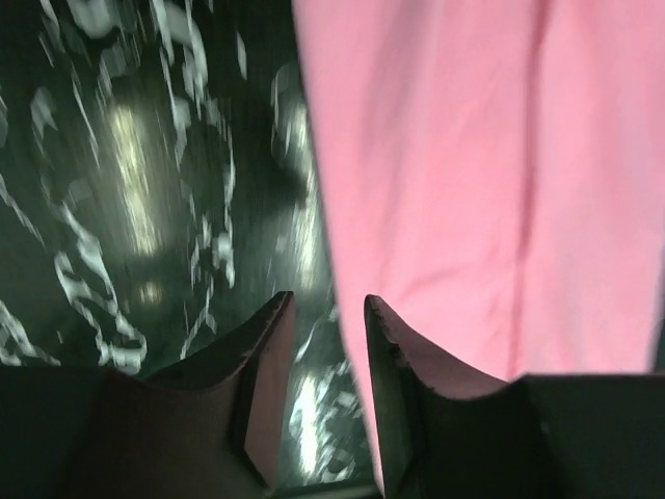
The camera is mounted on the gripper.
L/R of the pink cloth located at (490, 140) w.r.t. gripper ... Right.
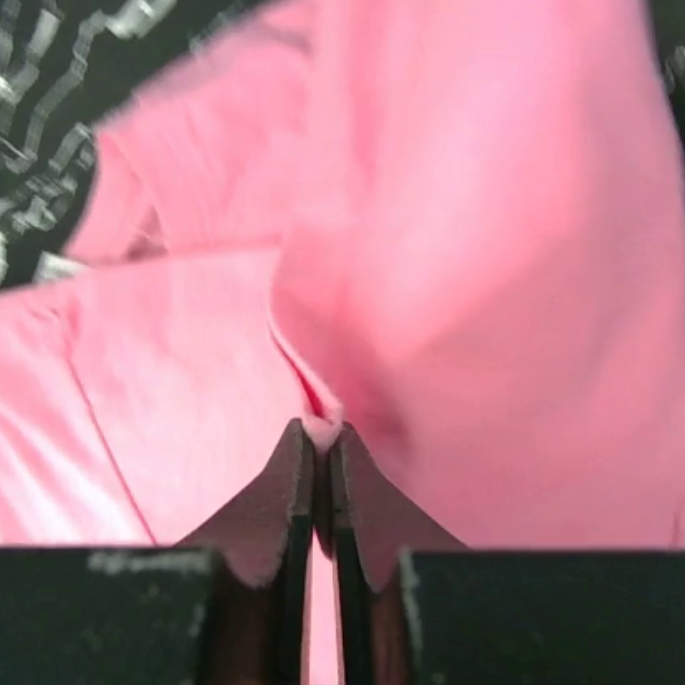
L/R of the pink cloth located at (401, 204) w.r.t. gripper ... Right.
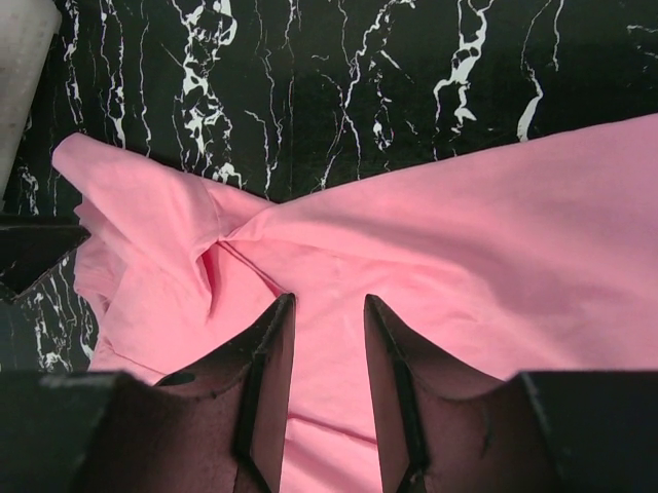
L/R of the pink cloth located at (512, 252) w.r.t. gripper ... Right.
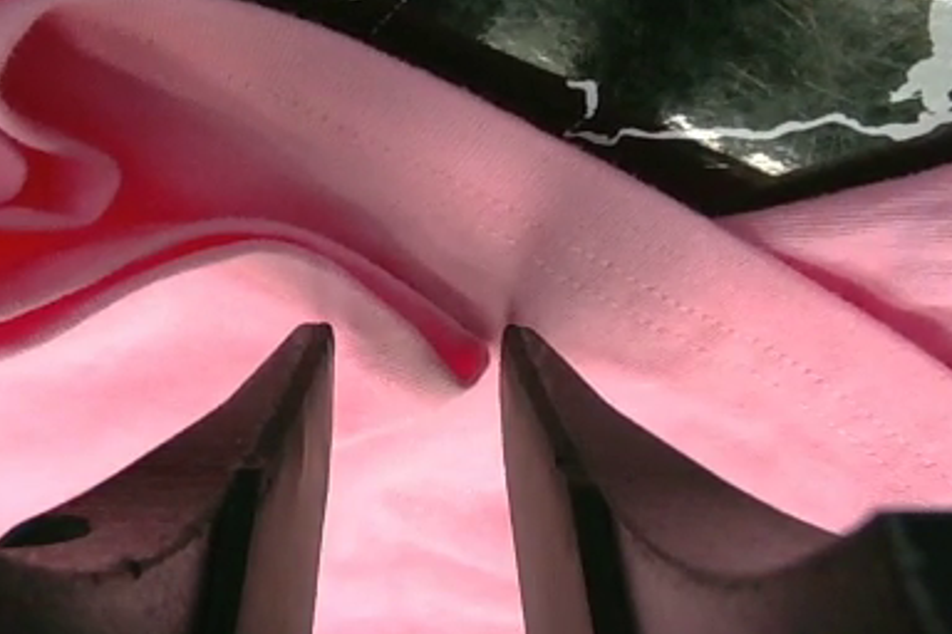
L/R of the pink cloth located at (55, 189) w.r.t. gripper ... Left.
